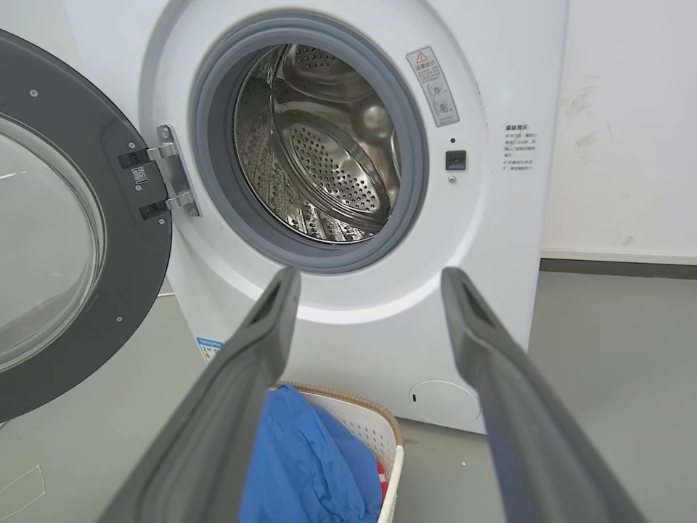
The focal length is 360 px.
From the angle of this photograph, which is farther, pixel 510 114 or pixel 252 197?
pixel 252 197

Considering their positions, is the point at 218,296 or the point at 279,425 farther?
the point at 218,296

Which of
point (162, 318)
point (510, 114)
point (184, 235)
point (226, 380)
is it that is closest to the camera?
point (226, 380)

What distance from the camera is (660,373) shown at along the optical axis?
0.662 meters

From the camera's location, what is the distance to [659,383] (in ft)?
2.111

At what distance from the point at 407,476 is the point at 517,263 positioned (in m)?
0.395

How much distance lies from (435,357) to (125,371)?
79.4 cm

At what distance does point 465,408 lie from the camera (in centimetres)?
56.9

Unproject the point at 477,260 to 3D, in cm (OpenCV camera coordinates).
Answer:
(15.5, -0.2, 42.8)

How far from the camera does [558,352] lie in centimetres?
75.1

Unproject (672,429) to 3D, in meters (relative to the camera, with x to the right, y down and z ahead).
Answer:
(0.545, 0.284, 0.563)

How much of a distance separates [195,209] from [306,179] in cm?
37.5

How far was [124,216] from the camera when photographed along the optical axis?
1.627ft

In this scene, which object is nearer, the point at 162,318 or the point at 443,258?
the point at 443,258

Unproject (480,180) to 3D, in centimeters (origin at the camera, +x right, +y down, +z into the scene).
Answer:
(14.8, -9.2, 39.7)

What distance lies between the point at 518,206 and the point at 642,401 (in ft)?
1.740

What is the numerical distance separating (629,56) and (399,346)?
0.790 metres

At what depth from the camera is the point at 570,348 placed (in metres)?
0.757

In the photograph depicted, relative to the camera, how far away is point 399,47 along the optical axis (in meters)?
0.363

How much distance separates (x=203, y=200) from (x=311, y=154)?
37.2 cm

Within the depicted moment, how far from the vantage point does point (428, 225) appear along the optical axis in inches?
17.74

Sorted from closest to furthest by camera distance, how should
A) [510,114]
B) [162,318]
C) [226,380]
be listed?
[226,380] < [510,114] < [162,318]

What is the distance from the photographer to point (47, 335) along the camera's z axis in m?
0.463
